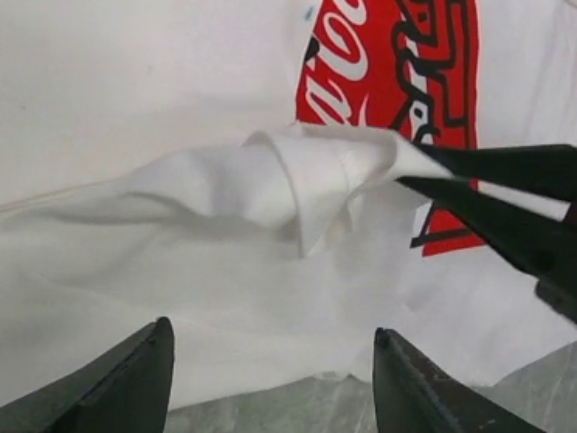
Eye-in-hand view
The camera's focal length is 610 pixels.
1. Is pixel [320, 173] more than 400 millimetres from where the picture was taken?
No
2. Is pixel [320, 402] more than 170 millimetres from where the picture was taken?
Yes
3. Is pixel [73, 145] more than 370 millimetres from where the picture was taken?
No
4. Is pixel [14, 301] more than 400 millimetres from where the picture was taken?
No
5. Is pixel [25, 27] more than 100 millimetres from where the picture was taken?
Yes
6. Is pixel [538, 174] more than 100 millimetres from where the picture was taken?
Yes
